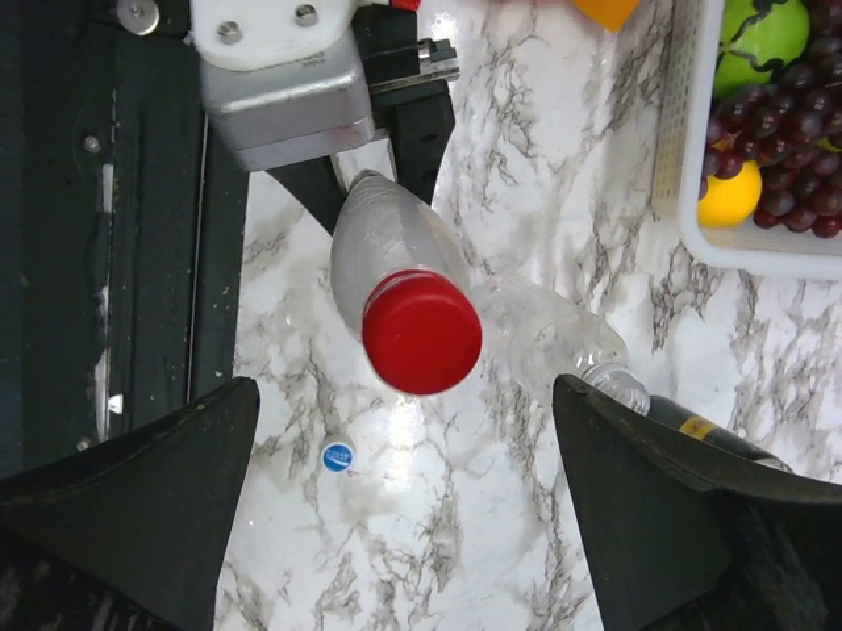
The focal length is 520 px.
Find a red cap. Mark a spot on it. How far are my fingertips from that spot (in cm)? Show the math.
Where the fingertips would meet: at (403, 386), depth ≈ 14.9 cm
Red cap: at (422, 329), depth ≈ 13.5 cm
Forward = object depth - fingertip depth = 13.5 - 14.9 = -1.4 cm
Right of the fingertips ≈ 0.6 cm
Down from the fingertips ≈ -1.7 cm
Distance = √(forward² + right² + down²) = √((-1.4)² + 0.6² + (-1.7)²) = 2.3 cm
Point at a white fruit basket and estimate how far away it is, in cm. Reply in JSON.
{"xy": [767, 253], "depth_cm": 36.8}
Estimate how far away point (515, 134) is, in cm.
43.1
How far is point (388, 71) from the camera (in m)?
0.139
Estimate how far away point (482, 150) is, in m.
0.430
